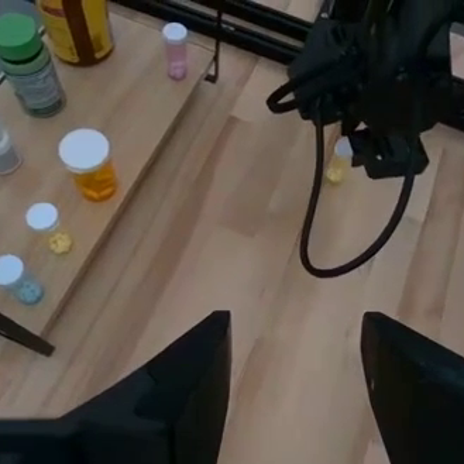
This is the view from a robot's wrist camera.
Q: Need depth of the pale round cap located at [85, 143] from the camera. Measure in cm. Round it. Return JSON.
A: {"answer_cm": 42}
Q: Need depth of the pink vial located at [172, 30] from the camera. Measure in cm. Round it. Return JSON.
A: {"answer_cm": 50}
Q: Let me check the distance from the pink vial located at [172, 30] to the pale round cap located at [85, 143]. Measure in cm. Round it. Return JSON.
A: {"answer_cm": 18}
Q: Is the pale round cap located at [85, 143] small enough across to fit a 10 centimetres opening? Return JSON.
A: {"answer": true}
